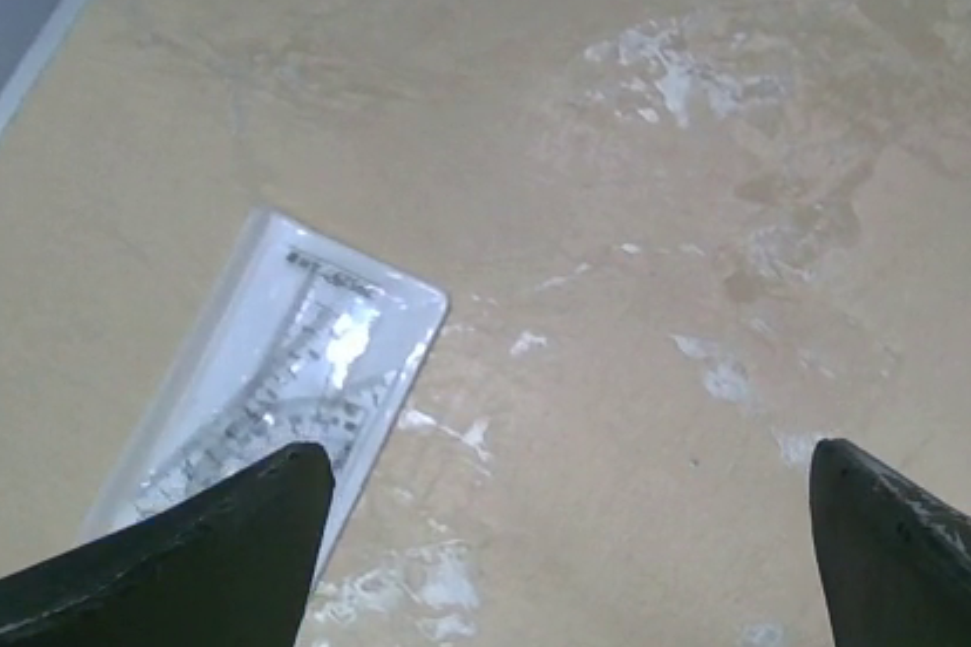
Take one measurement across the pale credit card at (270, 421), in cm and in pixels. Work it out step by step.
Real size: about 8.2 cm
Endpoints: (170, 371), (369, 470)
Size in the image = sqrt((369 - 170)^2 + (470 - 371)^2) = 222 px
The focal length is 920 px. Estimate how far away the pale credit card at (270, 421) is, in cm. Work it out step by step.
Distance from the camera = focal length * real size / size in the image = 920 * 8.2 / 222 = 34.0 cm
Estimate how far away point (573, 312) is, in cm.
33.5
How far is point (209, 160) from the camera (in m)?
0.34
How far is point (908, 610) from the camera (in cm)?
10.0
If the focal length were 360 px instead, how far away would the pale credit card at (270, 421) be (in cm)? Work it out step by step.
Distance from the camera = focal length * real size / size in the image = 360 * 8.2 / 222 = 13.3 cm
